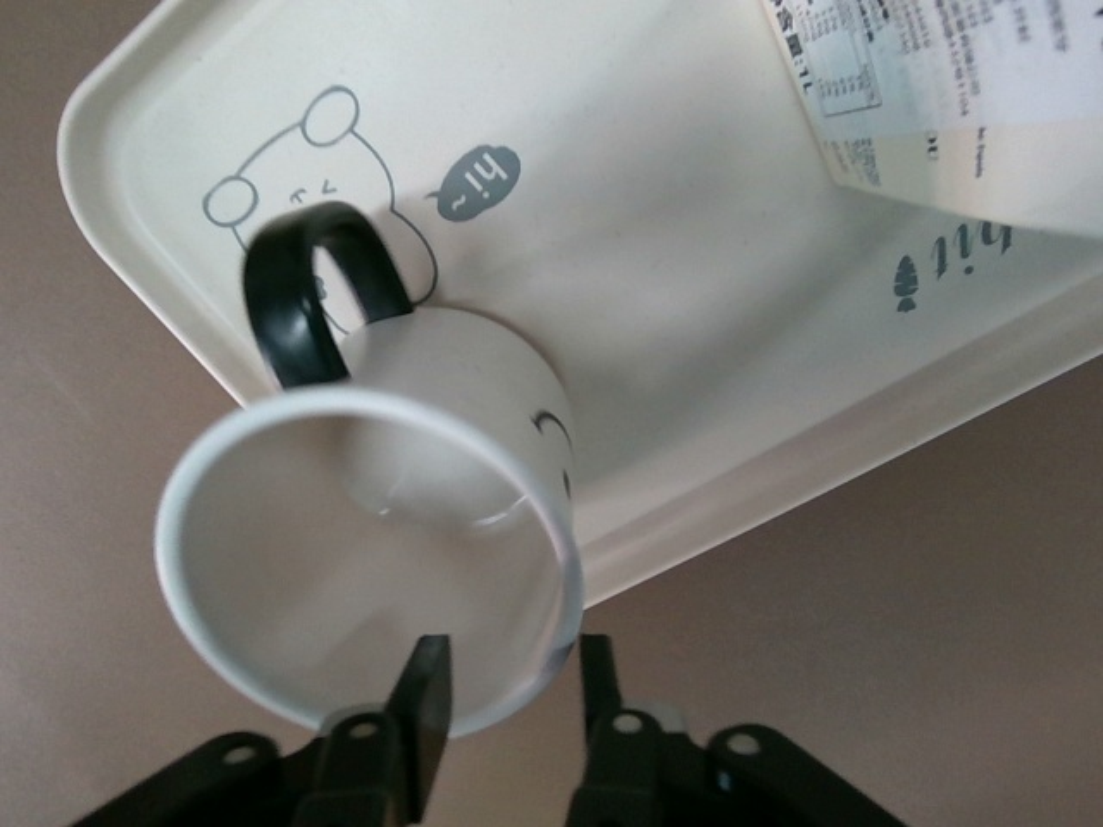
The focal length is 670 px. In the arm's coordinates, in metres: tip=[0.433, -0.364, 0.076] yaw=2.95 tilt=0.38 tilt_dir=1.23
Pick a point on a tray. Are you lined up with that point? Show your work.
Tray: pixel (690, 259)
Where the gripper would land: (515, 670)
Gap right in the image ≈ 0.047 m
Gap up in the image ≈ 0.082 m
Image right, in the arm's axes = (cos(yaw), sin(yaw)) = (cos(2.95), sin(2.95)) = (-0.982, 0.190)
Image up, in the arm's axes = (-sin(yaw), cos(yaw)) = (-0.190, -0.982)
Move = gap right * image right + gap up * image up = 0.047 * (-0.982, 0.190) + 0.082 * (-0.190, -0.982) = (-0.062, -0.072) m
Target = tip + move = (0.433, -0.364) + (-0.062, -0.072) = (0.371, -0.436) m
Length of the move = sqrt((-0.062)^2 + (-0.072)^2) = 0.095 m
Lined up (within 0.02 m)? 0.095 >= 0.02, so no
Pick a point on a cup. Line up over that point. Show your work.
Cup: pixel (371, 553)
Where the gripper would land: (515, 670)
Gap right in the image ≈ -0.052 m
Gap up in the image ≈ -0.002 m
Image right, in the arm's axes = (cos(yaw), sin(yaw)) = (cos(2.95), sin(2.95)) = (-0.982, 0.190)
Image up, in the arm's axes = (-sin(yaw), cos(yaw)) = (-0.190, -0.982)
Move = gap right * image right + gap up * image up = -0.052 * (-0.982, 0.190) + (-0.002) * (-0.190, -0.982) = (0.051, -0.008) m
Target = tip + move = (0.433, -0.364) + (0.051, -0.008) = (0.484, -0.372) m
Length of the move = sqrt(0.051^2 + (-0.008)^2) = 0.052 m
Already lined up (within 0.02 m)? 0.052 >= 0.02, so no
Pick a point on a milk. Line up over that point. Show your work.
Milk: pixel (965, 102)
Where the gripper would land: (515, 670)
Gap right in the image ≈ 0.084 m
Gap up in the image ≈ 0.126 m
Image right, in the arm's axes = (cos(yaw), sin(yaw)) = (cos(2.95), sin(2.95)) = (-0.982, 0.190)
Image up, in the arm's axes = (-sin(yaw), cos(yaw)) = (-0.190, -0.982)
Move = gap right * image right + gap up * image up = 0.084 * (-0.982, 0.190) + 0.126 * (-0.190, -0.982) = (-0.106, -0.108) m
Target = tip + move = (0.433, -0.364) + (-0.106, -0.108) = (0.327, -0.472) m
Length of the move = sqrt((-0.106)^2 + (-0.108)^2) = 0.151 m
Already lined up (within 0.02 m)? 0.151 >= 0.02, so no
